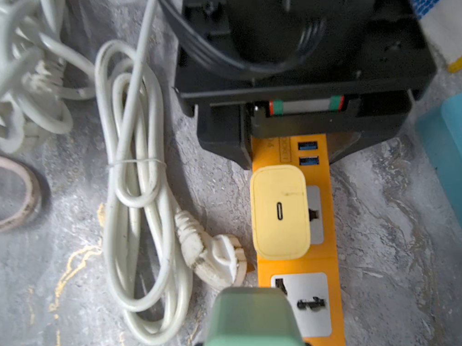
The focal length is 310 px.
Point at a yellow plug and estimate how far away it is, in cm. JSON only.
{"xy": [279, 205], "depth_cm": 14.6}
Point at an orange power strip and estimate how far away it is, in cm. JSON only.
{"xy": [307, 277], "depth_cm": 18.1}
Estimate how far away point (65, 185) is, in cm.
21.3
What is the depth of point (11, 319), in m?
0.200
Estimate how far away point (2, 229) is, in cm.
19.2
